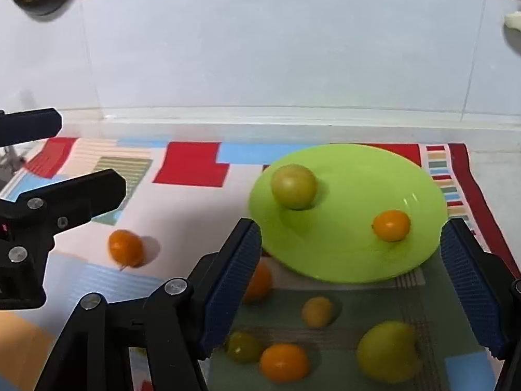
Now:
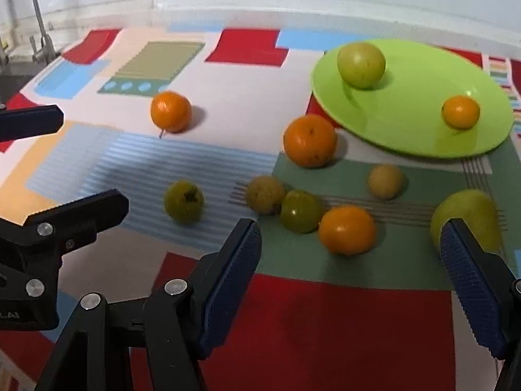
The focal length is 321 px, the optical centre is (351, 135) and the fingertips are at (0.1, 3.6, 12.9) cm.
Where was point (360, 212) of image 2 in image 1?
[294, 347]
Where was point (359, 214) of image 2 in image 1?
[294, 350]
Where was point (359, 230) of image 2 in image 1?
[295, 363]
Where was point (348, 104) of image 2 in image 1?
[284, 230]
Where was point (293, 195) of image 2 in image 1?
[237, 336]
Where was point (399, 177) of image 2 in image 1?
[331, 307]
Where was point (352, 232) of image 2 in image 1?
[289, 365]
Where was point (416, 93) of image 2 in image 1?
[351, 206]
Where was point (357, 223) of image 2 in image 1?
[293, 358]
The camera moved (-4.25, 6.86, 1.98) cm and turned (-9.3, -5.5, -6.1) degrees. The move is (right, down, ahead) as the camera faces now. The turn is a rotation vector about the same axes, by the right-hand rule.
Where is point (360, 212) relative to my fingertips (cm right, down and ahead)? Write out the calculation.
In image 1: (294, 347)
Lens distortion: too large to triangulate
Estimated depth: about 19.3 cm
Right of the camera = (x - centre x) * depth / focal length = (360 - 351) * 19.3 / 321 = 0.5 cm
Down from the camera = (y - centre y) * depth / focal length = (212 - 135) * 19.3 / 321 = 4.6 cm
From the fingertips = (right, down, depth) - fingertips = (0.5, 4.6, 19.3) - (0.1, 3.6, 12.9) = (0.4, 1.0, 6.4) cm
Is that point where the fingertips would close? no
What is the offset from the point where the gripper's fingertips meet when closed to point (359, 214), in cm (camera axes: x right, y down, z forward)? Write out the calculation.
In image 1: (294, 350)
Lens distortion: too large to triangulate
Estimated depth: about 19.2 cm
Right of the camera = (x - centre x) * depth / focal length = (359 - 351) * 19.2 / 321 = 0.5 cm
Down from the camera = (y - centre y) * depth / focal length = (214 - 135) * 19.2 / 321 = 4.7 cm
From the fingertips = (right, down, depth) - fingertips = (0.5, 4.7, 19.2) - (0.1, 3.6, 12.9) = (0.4, 1.1, 6.3) cm
Is that point where the fingertips would close? no
